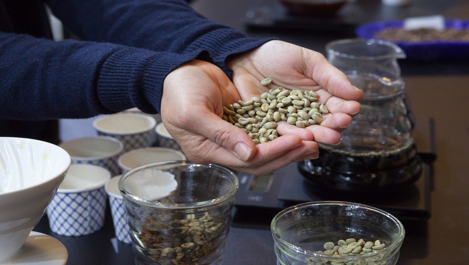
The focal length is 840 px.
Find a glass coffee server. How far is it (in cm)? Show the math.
Position in the image: (372, 127)
Opposite edges: (365, 193), (377, 40)
Apparent size = sqrt((377 - 365)^2 + (193 - 40)^2) = 153 px
Actual size ≈ 13.3 cm
Depth = focal length * actual size / apparent size = 840 * 13.3 / 153 = 73.0 cm
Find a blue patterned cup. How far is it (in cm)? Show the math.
Position in the image: (79, 201)
Opposite edges: (64, 235), (96, 165)
Apparent size = sqrt((96 - 64)^2 + (235 - 165)^2) = 77 px
Actual size ≈ 6.2 cm
Depth = focal length * actual size / apparent size = 840 * 6.2 / 77 = 67.6 cm
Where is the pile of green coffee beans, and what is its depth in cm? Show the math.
Position in the image: (275, 111)
Opposite edges: (224, 119), (325, 105)
Apparent size = sqrt((325 - 224)^2 + (119 - 105)^2) = 102 px
Actual size ≈ 8.3 cm
Depth = focal length * actual size / apparent size = 840 * 8.3 / 102 = 68.4 cm
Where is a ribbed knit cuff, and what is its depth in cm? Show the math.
Position in the image: (228, 45)
Opposite edges: (193, 43), (275, 39)
Apparent size = sqrt((275 - 193)^2 + (43 - 39)^2) = 82 px
Actual size ≈ 7.2 cm
Depth = focal length * actual size / apparent size = 840 * 7.2 / 82 = 73.8 cm
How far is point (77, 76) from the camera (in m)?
0.682
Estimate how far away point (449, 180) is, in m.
0.765
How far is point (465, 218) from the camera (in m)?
0.705
